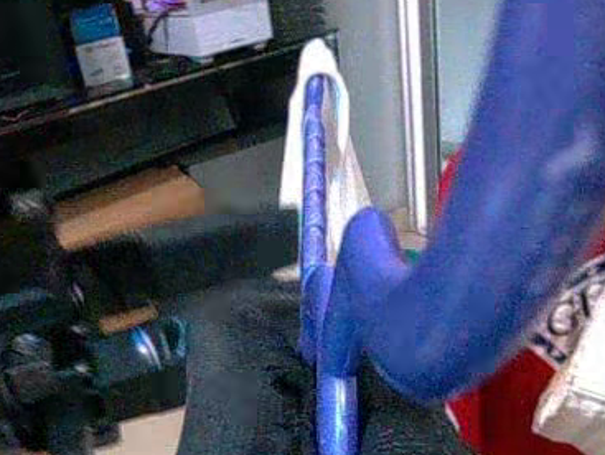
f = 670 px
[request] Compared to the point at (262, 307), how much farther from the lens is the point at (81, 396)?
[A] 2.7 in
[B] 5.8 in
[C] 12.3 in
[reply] [A]
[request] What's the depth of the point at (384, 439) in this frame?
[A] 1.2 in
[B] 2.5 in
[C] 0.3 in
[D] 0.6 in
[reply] [B]
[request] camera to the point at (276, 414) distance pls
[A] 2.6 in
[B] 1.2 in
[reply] [A]
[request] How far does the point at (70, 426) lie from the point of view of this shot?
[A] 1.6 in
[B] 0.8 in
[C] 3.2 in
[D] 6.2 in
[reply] [D]
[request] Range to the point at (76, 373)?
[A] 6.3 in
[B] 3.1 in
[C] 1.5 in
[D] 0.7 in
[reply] [A]
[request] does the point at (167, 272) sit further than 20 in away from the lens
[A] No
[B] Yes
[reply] [A]
